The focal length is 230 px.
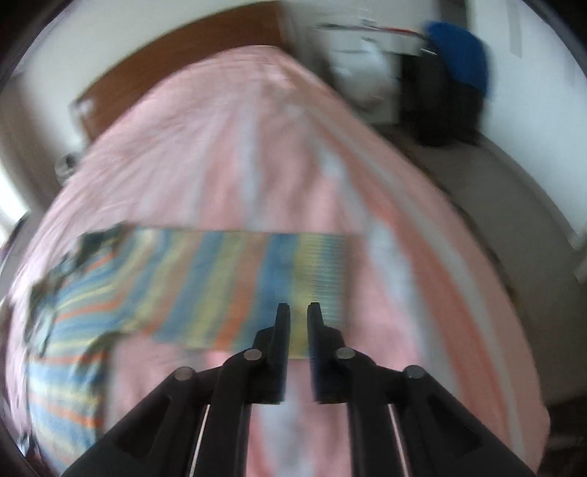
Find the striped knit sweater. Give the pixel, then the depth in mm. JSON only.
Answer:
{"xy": [228, 286], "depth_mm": 193}

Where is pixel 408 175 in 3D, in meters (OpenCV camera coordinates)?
(0.157, -0.107, 0.276)

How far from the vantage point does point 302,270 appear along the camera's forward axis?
185mm

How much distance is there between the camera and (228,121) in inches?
18.21

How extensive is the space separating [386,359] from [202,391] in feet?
0.380

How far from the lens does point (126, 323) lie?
0.191 metres

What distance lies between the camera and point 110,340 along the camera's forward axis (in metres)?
0.180

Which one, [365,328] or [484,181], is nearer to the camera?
[365,328]

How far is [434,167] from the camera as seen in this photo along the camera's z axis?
1.201 meters

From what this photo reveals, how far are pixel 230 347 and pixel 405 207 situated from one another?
0.222 metres

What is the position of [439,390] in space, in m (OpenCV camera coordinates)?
(0.045, 0.043, 0.050)

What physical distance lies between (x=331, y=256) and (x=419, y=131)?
1.639 meters

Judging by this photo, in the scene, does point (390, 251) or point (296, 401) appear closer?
point (296, 401)

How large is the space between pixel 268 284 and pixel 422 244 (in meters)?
0.146

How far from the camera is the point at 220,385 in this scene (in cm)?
5.8

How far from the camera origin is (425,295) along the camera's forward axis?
0.504ft

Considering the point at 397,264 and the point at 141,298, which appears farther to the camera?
the point at 141,298

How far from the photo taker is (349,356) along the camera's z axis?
0.242 ft
